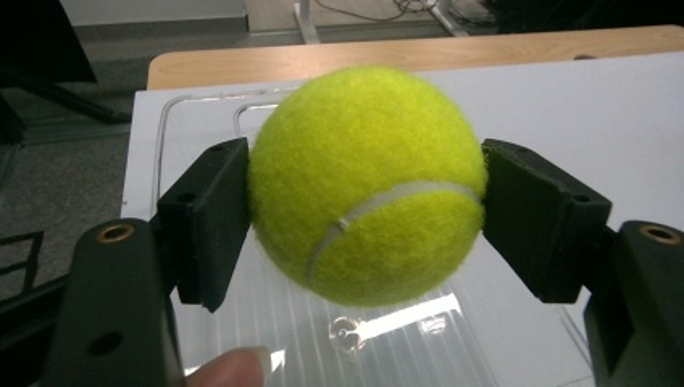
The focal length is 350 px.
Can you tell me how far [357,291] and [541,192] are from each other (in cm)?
4.7

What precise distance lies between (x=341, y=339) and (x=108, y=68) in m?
1.63

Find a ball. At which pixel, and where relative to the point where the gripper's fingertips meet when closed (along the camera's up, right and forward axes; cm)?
(367, 186), offset (-0.3, 0.0, -4.1)

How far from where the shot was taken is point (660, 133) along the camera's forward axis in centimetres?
34.9

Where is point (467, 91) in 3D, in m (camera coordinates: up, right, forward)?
(0.107, 0.130, 0.362)

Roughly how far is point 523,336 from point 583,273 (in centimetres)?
15.3

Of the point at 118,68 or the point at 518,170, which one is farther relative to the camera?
the point at 118,68

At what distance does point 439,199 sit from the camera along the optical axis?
6.9 cm

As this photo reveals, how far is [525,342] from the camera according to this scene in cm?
20.3

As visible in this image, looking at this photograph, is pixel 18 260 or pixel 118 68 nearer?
pixel 18 260

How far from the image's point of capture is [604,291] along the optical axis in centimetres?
7.2

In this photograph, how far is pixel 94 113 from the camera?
1.14 metres

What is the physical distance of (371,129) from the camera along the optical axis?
0.07 meters

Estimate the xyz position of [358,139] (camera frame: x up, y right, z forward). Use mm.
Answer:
(10, 3, 68)

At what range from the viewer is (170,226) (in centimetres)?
7.3

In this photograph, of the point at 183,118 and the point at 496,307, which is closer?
the point at 496,307

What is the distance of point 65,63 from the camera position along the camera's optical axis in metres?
1.11

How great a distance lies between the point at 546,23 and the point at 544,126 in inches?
65.23
